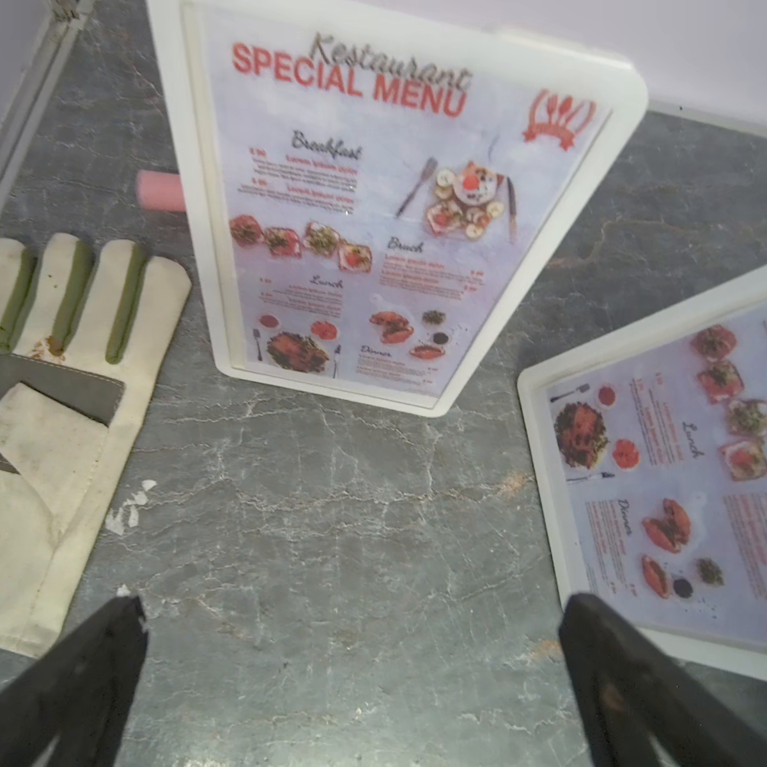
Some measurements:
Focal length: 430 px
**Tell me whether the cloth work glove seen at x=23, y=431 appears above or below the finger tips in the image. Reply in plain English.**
In the image, the cloth work glove seen at x=23, y=431 is above the finger tips.

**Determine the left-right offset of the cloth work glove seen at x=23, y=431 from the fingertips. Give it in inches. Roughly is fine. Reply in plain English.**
Lining my fingers up with the cloth work glove seen at x=23, y=431 takes a sideways move of 8 inches left.

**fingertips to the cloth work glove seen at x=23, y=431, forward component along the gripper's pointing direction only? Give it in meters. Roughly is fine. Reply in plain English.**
Ignoring sideways offset, the cloth work glove seen at x=23, y=431 is ahead of the fingertips along the gripper's axis by 0.18 meters.

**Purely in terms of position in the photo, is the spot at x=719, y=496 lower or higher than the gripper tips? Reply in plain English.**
In the photo, the spot at x=719, y=496 appears higher than the gripper tips.

